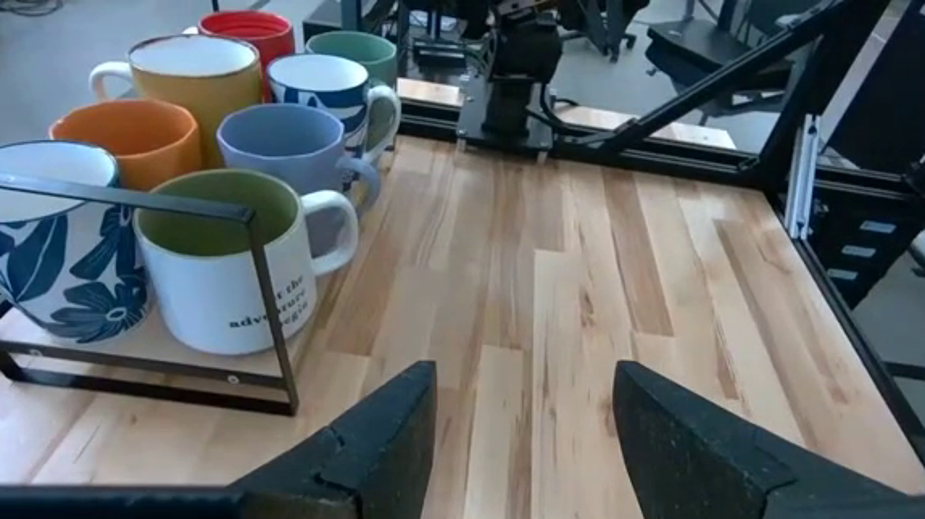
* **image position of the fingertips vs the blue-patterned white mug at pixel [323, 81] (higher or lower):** lower
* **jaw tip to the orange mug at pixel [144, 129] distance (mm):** 408
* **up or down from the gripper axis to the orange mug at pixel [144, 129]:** up
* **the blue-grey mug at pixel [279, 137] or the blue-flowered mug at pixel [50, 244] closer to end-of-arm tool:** blue-flowered mug
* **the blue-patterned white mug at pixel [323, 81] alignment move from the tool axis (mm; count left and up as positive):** (145, 75)
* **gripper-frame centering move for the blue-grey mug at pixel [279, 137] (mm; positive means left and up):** (174, 32)
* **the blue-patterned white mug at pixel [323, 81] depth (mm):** 427
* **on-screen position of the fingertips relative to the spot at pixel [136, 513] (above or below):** above
